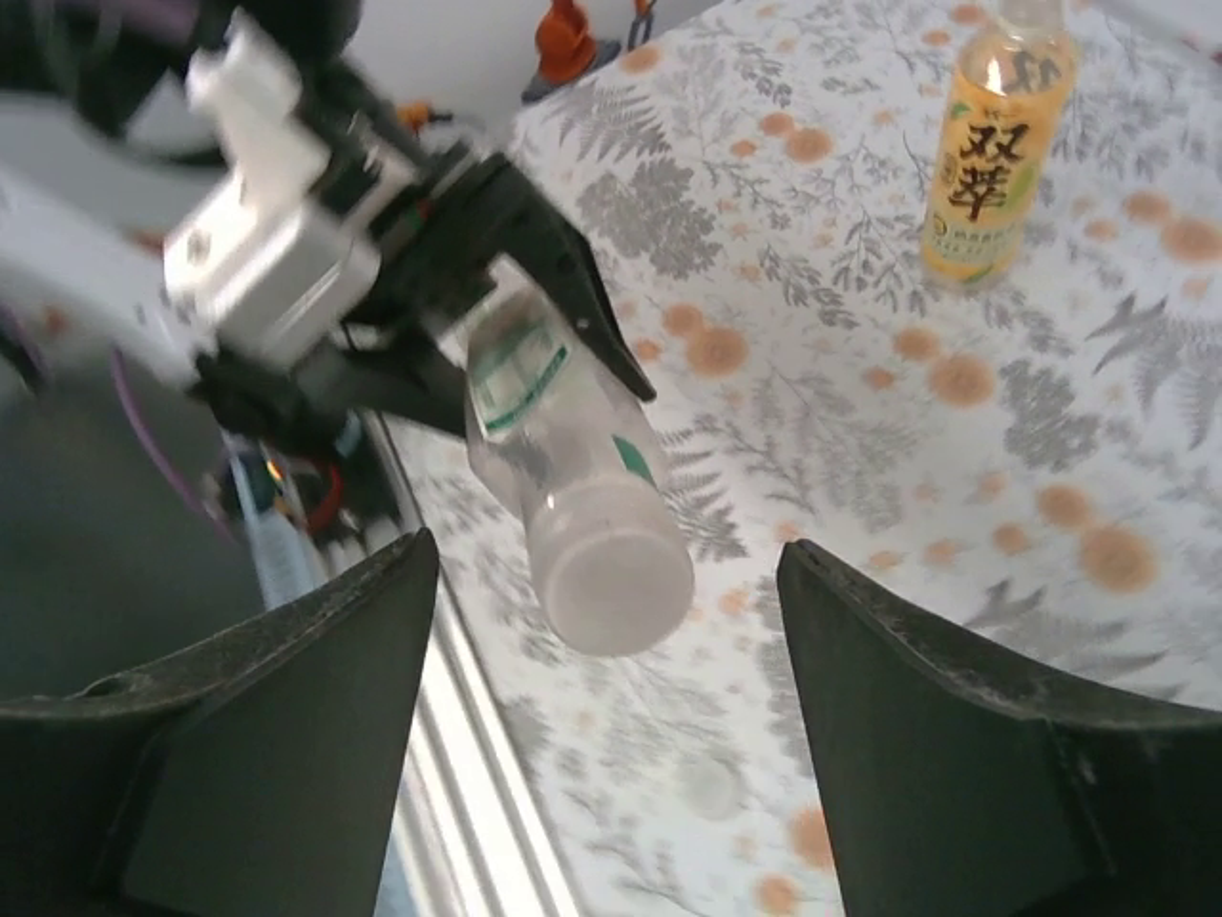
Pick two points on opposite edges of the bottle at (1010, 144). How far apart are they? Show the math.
True size: about 6.2 cm
Opposite edges: (944, 123), (1046, 156)
Size in pixels = sqrt((1046 - 944)^2 + (156 - 123)^2) = 107 px
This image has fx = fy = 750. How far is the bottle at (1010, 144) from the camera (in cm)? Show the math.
Depth = focal length * true size / size in pixels = 750 * 6.2 / 107 = 43.5 cm
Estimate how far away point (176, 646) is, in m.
0.566
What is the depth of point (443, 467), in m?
0.582
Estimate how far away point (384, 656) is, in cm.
11.4
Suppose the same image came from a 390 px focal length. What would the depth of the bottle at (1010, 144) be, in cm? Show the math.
Depth = focal length * true size / size in pixels = 390 * 6.2 / 107 = 22.6 cm
